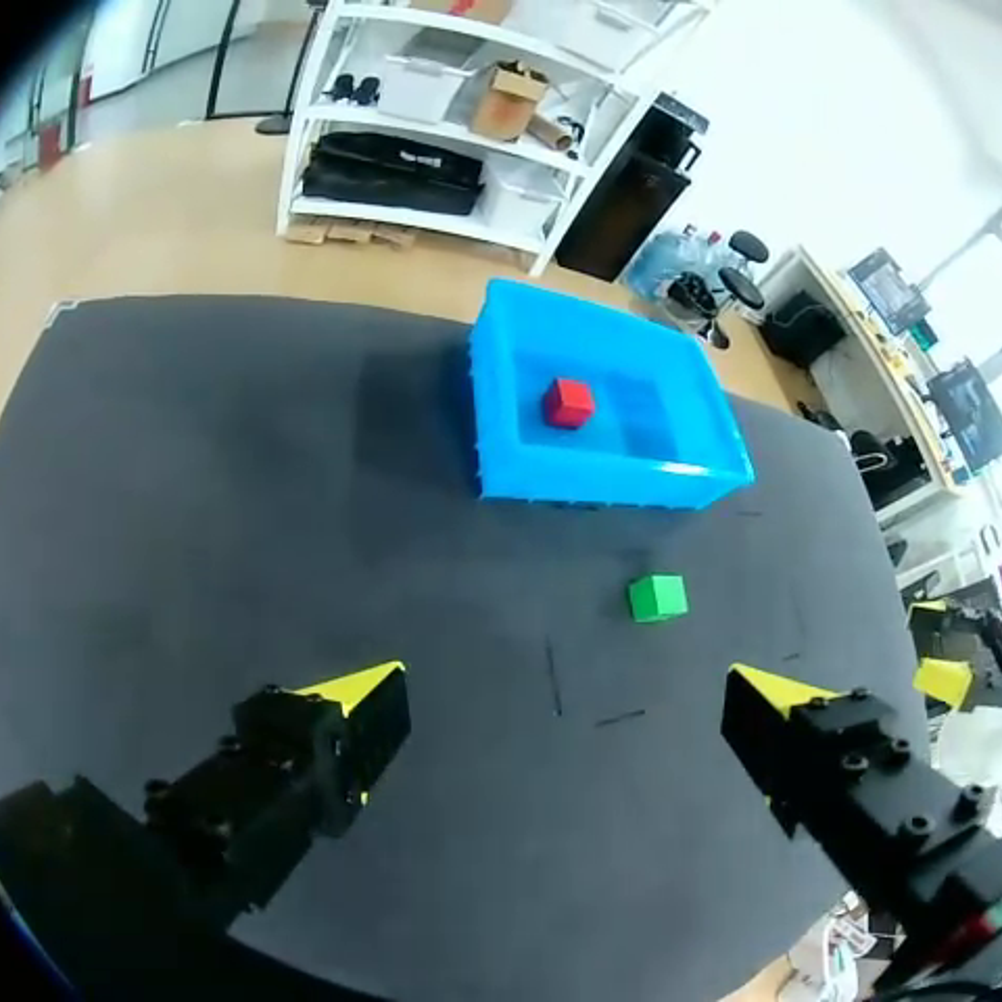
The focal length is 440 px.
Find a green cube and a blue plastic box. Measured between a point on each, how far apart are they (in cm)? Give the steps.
Green cube: pixel (658, 595), depth ≈ 30.3 cm
Blue plastic box: pixel (658, 447), depth ≈ 41.4 cm
Gap in the image plane ≈ 12.3 cm
Depth gap = 41.4 − 30.3 = 11.1 cm
Total distance = √(gap in the image plane² + depth gap²) = √(12.3² + 11.1²) = 16.6 cm
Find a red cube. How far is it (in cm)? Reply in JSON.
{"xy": [570, 406], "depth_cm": 33.9}
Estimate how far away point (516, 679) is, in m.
0.26
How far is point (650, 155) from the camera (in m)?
1.38
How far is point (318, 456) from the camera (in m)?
0.26
